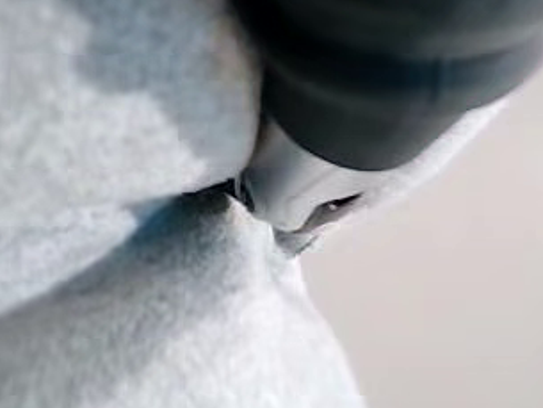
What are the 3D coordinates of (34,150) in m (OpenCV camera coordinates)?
(-0.029, -0.007, 0.063)

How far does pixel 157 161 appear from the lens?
73mm

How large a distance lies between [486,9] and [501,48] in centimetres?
1.0

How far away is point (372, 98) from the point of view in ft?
0.236

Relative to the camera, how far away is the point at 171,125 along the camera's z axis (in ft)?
0.238

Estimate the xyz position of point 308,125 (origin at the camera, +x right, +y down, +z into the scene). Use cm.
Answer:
(0.5, -1.1, 7.4)

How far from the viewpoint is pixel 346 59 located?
0.230 feet

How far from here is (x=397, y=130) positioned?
0.250 ft

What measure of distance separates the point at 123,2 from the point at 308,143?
1.22 inches

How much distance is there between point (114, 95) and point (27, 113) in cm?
1.2

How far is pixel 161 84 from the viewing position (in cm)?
7.1

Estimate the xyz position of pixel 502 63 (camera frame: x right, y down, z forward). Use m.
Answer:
(0.029, -0.018, 0.072)

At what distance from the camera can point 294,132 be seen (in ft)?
0.246

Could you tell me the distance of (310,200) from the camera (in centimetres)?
8.7

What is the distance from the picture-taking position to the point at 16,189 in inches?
2.56
